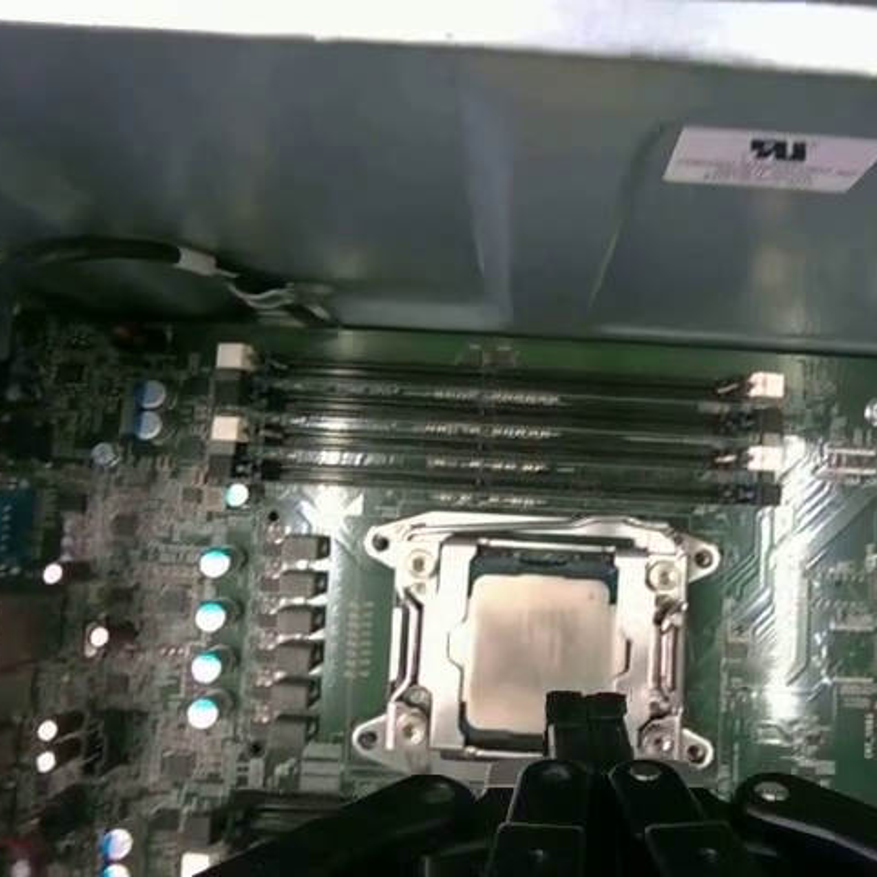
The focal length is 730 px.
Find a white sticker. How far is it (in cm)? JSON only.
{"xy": [711, 156], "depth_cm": 10.8}
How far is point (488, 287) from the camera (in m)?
0.183
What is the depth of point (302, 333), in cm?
21.4
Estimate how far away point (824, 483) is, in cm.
21.6
